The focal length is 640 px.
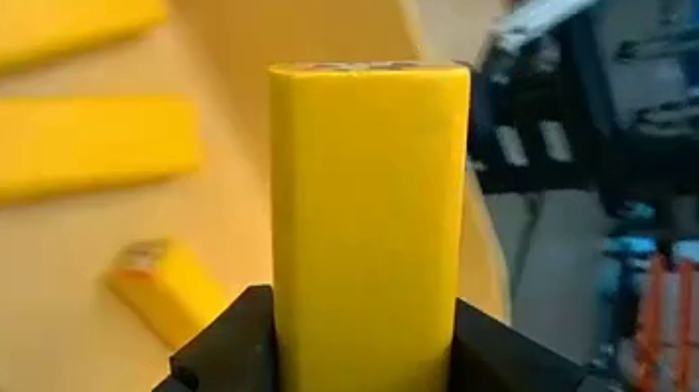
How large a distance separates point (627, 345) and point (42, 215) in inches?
138.78

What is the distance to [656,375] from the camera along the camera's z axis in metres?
3.165

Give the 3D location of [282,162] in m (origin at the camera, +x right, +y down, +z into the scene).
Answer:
(-0.008, -0.004, 0.078)

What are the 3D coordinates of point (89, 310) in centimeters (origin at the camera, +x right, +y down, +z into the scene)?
(-7.5, 3.3, 17.6)

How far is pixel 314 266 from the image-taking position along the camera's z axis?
0.261ft

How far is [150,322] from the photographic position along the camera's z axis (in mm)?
186

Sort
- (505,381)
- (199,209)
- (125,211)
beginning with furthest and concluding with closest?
1. (199,209)
2. (125,211)
3. (505,381)

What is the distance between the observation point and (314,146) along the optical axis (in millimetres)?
76

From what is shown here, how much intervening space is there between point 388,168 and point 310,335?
2.4cm

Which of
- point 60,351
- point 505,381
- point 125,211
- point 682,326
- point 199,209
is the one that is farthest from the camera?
point 682,326

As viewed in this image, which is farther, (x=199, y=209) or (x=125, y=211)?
(x=199, y=209)

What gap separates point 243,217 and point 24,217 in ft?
0.272

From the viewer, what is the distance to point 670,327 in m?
3.241

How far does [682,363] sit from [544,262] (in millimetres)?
904

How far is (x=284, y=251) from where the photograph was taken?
3.18 inches

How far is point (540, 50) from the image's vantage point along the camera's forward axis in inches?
22.12

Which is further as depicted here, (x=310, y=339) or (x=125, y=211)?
(x=125, y=211)

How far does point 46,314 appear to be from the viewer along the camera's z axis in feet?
0.538

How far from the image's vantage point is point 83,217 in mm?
178

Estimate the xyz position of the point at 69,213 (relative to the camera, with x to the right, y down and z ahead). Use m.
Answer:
(-0.079, 0.005, 0.174)

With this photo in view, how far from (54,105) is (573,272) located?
3316mm

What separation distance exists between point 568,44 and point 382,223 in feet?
1.726

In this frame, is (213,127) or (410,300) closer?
(410,300)
